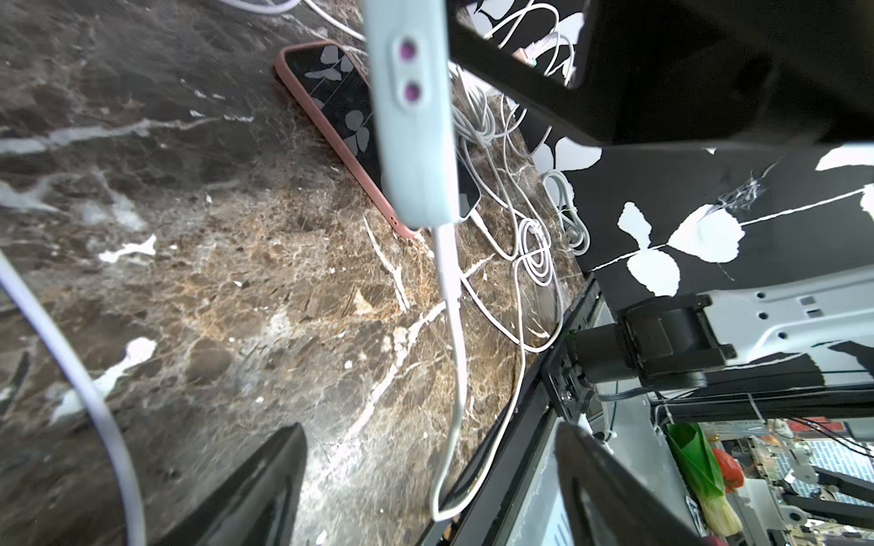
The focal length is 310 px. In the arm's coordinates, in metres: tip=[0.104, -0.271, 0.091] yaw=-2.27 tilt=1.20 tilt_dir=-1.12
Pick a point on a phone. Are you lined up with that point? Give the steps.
Phone: pixel (323, 78)
Going straight down, the gripper lands at: (303, 447)
Offset right in the picture ≈ -0.042 m (as if seen from straight overhead; perspective puts the point's pixel right of the landing spot)
Offset up in the picture ≈ 0.217 m
Picture right, in the arm's axes = (cos(yaw), sin(yaw)) = (cos(-2.27), sin(-2.27)) = (-0.644, -0.765)
Picture up, in the arm's axes = (-sin(yaw), cos(yaw)) = (0.765, -0.644)
Move = offset right · picture right + offset up · picture up = -0.042 · (-0.644, -0.765) + 0.217 · (0.765, -0.644) = (0.193, -0.108) m
Target = tip + move = (0.104, -0.271) + (0.193, -0.108) = (0.297, -0.379) m
Length of the move = √(0.193² + (-0.108)²) = 0.221 m
Lined up (within 0.02 m)? 0.221 ≥ 0.02, so no
